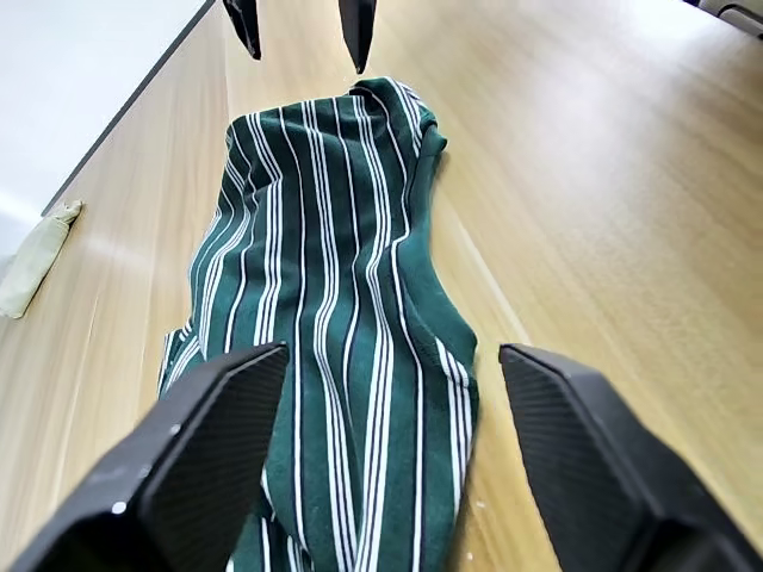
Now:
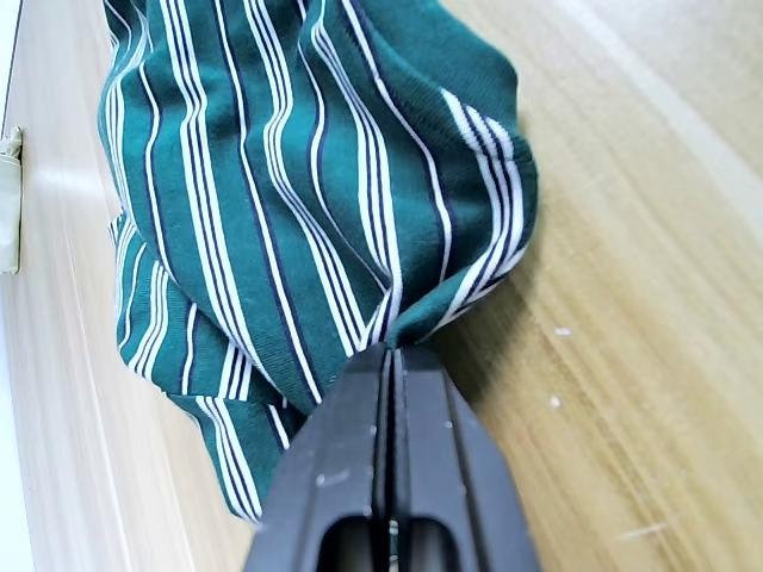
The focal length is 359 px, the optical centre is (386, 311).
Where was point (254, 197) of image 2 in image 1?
[296, 355]
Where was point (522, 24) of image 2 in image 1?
[481, 304]
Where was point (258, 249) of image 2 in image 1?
[291, 397]
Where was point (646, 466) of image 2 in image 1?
out of view
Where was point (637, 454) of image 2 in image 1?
out of view
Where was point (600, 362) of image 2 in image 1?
[500, 532]
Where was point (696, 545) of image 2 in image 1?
out of view
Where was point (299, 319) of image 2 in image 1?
[306, 454]
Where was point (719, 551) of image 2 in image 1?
out of view
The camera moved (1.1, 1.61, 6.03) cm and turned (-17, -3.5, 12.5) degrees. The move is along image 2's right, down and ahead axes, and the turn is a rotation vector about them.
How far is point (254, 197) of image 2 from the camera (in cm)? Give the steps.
Same point in image 1: (296, 355)
Lens distortion: small
Without the rotation = (296, 355) rotated by (17, 3.5, -12.5) degrees = (319, 265)
Parallax in y = 265 - 197 = 68 px
Pixels from centre = 265 - 311 = -46 px
Depth = (focal length · move down - pixels from centre · move ahead) / parallax = (359 · 1.61 - (-46) · 6.03) / 68 = (577.99 - (-277.38)) / 68 = 855.37 / 68 = 12.6 cm
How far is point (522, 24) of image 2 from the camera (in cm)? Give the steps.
Same point in image 1: (481, 304)
Lens distortion: small
Without the rotation = (481, 304) rotated by (17, 3.5, -12.5) degrees = (495, 168)
Parallax in y = 168 - 24 = 144 px
Pixels from centre = 168 - 311 = -143 px
Depth = (focal length · move down - pixels from centre · move ahead) / parallax = (359 · 1.61 - (-143) · 6.03) / 144 = (577.99 - (-862.29)) / 144 = 1440.28 / 144 = 10.0 cm
